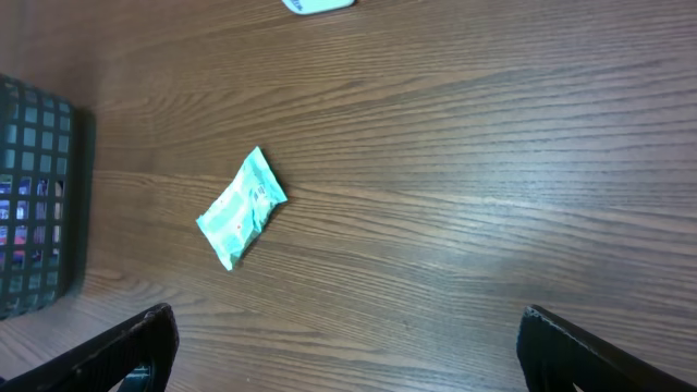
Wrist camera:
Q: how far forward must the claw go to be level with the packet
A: roughly 12.0 inches
